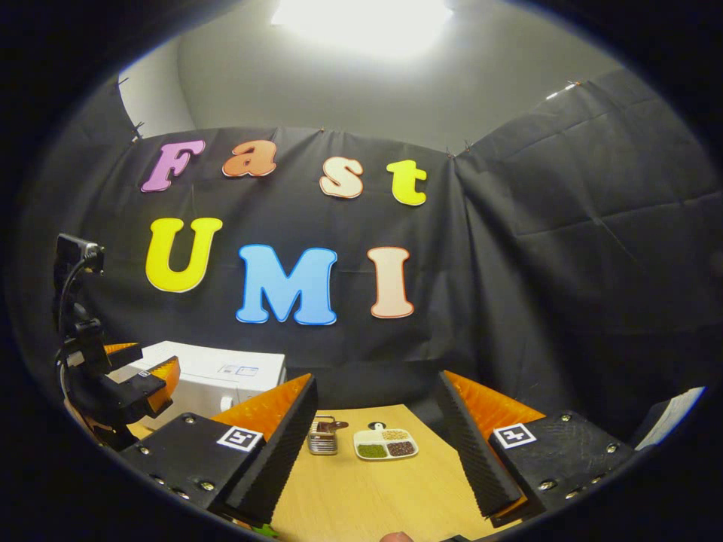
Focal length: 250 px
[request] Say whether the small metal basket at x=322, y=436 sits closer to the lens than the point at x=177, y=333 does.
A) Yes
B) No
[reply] A
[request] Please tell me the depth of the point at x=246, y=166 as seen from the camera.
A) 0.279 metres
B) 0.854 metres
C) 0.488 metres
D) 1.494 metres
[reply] B
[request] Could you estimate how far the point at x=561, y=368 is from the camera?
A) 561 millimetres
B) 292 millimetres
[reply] A
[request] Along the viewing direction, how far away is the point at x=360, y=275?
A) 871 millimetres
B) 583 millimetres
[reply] A
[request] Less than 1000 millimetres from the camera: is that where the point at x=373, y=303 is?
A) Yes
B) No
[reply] A
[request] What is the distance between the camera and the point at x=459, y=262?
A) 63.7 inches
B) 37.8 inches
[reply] B
